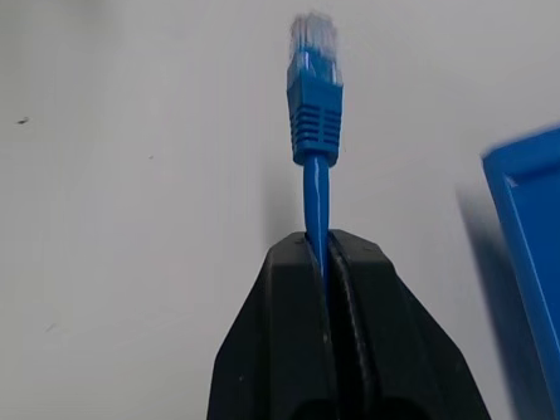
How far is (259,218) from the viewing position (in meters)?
0.18

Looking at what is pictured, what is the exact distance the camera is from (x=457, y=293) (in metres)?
0.20

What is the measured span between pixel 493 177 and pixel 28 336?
16.2 centimetres

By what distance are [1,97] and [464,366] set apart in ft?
0.57

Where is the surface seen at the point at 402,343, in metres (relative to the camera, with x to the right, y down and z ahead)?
(0.016, 0.018, 0.065)

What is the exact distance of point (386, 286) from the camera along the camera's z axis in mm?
74

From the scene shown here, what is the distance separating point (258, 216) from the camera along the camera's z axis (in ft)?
0.59

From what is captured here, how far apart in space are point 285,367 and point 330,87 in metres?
0.07

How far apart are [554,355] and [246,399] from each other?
12.5 centimetres

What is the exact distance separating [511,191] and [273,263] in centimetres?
12.8

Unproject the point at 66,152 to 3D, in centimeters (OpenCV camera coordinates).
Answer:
(-7.5, -2.0, 17.0)

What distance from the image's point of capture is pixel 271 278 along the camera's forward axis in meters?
0.08

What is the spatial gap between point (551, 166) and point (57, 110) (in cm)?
17.6

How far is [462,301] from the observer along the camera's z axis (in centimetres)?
19.5

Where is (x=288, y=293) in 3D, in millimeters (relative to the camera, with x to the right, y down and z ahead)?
(1, 12, 72)

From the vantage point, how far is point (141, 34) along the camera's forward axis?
20.5 cm

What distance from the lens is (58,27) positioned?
0.635 feet

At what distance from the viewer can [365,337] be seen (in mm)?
66
